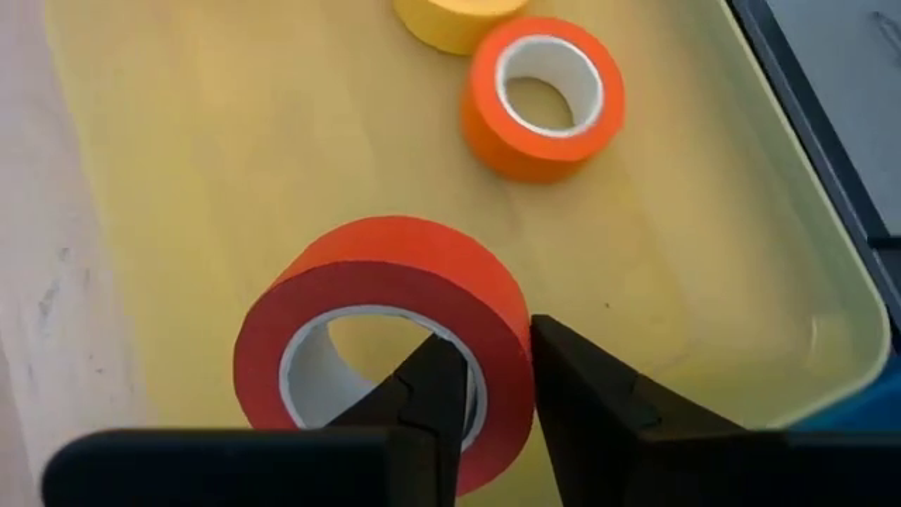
Prompt: State whether the orange roll at <548, 96> appears left or right of the gripper. Answer in a sentence.
Response: Relative to the end effector, the orange roll at <548, 96> falls on the right.

Prompt: How much more must the gripper move forward for its fingers to be level with the red tape roll at <387, 331>? Answer in a sentence.
Response: Projected onto the approach axis, the distance from the fingertips to the red tape roll at <387, 331> comes to 53 millimeters.

Prompt: How far ahead of the fingertips is the orange roll at <548, 96>, measured along the gripper's pointing direction? Answer in a sentence.
Response: The fingertips would draw level with the orange roll at <548, 96> after a forward move of 118 millimeters.

